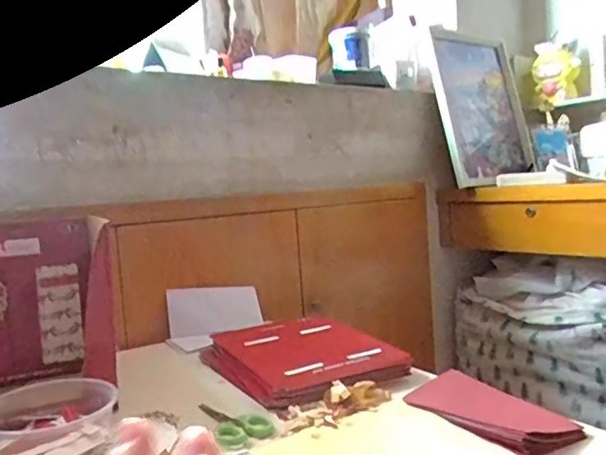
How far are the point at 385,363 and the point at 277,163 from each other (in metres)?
0.616

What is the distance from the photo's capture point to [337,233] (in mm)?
1339

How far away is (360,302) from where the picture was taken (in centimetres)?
139.3

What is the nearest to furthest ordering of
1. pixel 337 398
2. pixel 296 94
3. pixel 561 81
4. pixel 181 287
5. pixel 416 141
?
pixel 337 398 < pixel 181 287 < pixel 296 94 < pixel 416 141 < pixel 561 81

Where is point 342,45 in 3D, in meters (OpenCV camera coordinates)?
(0.108, -0.491, 1.457)

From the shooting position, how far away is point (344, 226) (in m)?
1.359

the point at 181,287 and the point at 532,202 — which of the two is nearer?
the point at 181,287

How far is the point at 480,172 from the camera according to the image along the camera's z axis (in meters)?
1.693

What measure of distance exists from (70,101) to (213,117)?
11.28 inches

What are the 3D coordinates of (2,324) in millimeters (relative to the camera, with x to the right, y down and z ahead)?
(-449, 144, 807)

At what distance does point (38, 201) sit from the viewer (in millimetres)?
910

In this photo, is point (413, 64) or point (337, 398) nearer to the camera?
point (337, 398)

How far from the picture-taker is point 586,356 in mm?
1253

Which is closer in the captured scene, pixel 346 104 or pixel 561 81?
pixel 346 104

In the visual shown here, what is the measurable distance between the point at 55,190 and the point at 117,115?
0.575 feet

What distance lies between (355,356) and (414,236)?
796 millimetres

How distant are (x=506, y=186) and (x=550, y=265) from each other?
0.238 m

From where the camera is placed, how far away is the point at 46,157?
3.003 ft

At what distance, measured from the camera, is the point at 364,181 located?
1392mm

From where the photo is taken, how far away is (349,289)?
4.542 feet

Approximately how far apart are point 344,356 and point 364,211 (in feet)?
2.224

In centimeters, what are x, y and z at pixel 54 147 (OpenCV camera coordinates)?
(-42.5, -13.7, 92.3)

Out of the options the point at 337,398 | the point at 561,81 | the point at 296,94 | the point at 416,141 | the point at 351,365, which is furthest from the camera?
the point at 561,81
